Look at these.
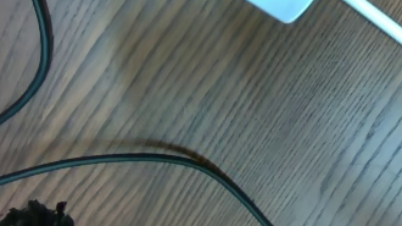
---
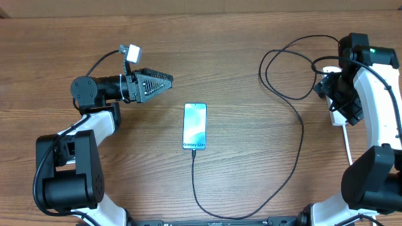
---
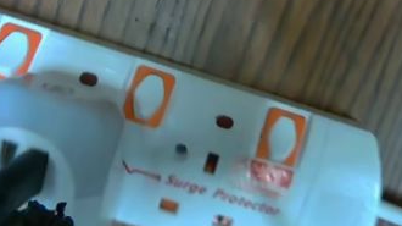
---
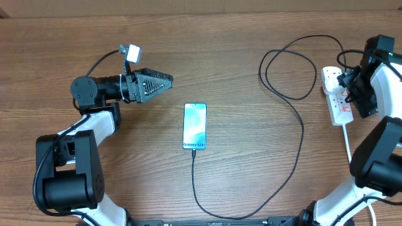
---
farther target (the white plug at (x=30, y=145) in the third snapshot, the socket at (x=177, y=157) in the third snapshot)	The socket.
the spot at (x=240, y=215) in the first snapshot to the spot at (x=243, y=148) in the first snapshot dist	1.8 inches.
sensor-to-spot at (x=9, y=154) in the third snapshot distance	5.1 inches.
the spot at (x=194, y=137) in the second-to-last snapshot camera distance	6.1 inches.
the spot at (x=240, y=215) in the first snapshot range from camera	10.2 inches.
